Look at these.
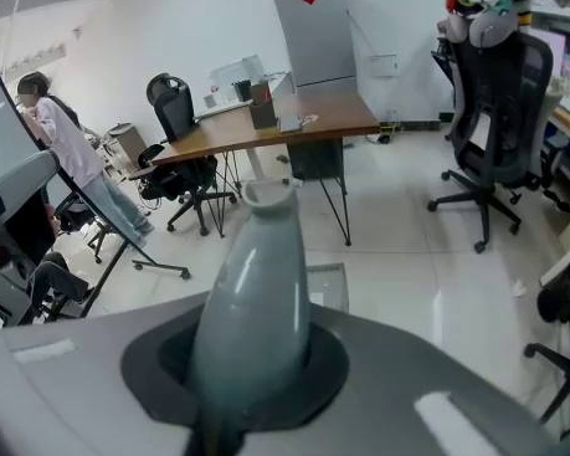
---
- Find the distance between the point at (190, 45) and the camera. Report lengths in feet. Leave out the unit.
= 4.3
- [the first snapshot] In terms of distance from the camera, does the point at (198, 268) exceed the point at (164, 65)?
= Nope
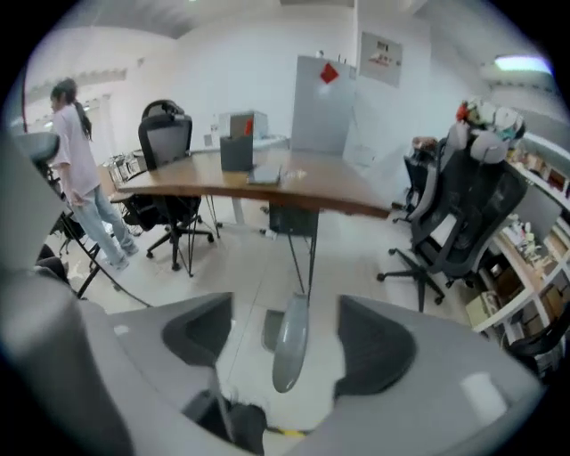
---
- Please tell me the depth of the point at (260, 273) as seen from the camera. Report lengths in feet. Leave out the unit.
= 3.1
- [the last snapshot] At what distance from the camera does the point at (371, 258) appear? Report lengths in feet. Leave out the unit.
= 3.7
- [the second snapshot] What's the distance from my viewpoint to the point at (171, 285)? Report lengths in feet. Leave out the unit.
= 2.5
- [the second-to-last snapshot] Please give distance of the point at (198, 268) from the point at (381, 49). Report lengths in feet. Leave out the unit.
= 7.9
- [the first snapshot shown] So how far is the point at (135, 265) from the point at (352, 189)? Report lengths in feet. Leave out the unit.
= 5.9
